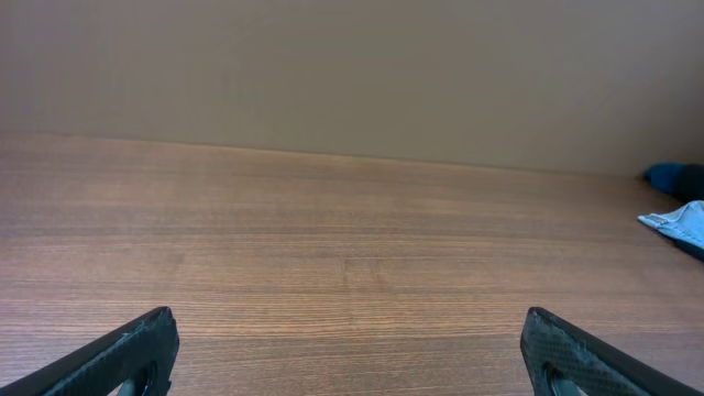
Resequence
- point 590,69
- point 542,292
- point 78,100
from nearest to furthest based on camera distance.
point 542,292 → point 78,100 → point 590,69

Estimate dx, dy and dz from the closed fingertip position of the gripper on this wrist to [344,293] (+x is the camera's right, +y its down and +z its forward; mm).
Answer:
(-7, 57, 248)

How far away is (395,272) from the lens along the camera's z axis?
38.0 centimetres

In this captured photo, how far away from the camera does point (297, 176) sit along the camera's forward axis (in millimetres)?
534

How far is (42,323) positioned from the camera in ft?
0.881

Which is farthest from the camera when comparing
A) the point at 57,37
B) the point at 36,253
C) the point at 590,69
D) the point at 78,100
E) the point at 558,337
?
the point at 590,69

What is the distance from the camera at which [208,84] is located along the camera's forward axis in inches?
21.05

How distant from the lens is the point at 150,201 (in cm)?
42.5

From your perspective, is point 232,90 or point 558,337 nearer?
point 558,337

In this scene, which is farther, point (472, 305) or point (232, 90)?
point (232, 90)

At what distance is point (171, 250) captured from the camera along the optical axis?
14.12 inches

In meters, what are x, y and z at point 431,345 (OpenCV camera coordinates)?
(0.068, 0.126, 0.304)

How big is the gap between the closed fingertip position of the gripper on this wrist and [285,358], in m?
0.206

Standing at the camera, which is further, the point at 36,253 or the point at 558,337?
the point at 36,253

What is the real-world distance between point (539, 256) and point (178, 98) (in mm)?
555

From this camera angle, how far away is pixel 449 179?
605 millimetres

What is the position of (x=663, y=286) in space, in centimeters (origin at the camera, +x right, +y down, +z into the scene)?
(37.6, 10.6, 42.7)

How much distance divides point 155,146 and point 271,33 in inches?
9.85

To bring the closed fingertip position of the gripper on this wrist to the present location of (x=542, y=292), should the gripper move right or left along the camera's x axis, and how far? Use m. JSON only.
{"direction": "right", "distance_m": 0.208}

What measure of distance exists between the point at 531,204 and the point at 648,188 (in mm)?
335

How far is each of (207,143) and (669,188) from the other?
861 millimetres

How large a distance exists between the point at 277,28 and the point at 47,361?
0.453 m

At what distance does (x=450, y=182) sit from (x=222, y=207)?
362mm

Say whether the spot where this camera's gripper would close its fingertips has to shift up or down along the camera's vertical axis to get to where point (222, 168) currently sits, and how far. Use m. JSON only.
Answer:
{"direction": "up", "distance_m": 0.078}

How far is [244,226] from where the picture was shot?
0.411m

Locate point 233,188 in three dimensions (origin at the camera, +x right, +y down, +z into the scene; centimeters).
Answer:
(-16.0, -1.4, 48.0)

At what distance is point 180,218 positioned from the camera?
0.406m
